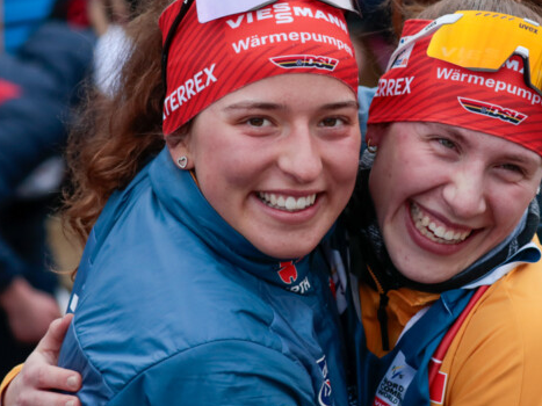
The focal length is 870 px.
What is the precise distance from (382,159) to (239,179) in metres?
0.46

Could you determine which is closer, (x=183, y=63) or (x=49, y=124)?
(x=183, y=63)

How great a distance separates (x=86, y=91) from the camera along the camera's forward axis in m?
2.86

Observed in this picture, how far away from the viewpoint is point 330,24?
6.89ft

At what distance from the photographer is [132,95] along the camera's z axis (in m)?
2.47

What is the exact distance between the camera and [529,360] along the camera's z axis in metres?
1.95

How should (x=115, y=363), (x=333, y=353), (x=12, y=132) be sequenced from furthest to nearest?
1. (x=12, y=132)
2. (x=333, y=353)
3. (x=115, y=363)

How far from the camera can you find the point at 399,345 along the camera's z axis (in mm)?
2230

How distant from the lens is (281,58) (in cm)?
197

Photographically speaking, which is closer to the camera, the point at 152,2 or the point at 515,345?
the point at 515,345

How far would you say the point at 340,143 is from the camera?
2049mm

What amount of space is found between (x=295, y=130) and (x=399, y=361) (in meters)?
0.68

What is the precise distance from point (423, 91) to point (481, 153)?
0.22 m

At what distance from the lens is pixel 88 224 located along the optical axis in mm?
2620

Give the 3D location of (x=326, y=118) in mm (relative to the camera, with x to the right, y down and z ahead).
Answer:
(131, -198, 2051)

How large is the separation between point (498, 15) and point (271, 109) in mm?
656

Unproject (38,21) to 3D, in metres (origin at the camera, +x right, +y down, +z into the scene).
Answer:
(-1.53, -1.20, 5.92)

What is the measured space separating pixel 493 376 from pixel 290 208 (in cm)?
61

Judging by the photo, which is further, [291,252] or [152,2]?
[152,2]

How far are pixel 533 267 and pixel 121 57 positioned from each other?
1300mm

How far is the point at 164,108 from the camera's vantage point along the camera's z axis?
7.27 ft

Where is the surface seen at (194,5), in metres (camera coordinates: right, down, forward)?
(-0.18, -0.48, 2.14)

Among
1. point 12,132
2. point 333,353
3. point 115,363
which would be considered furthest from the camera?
point 12,132
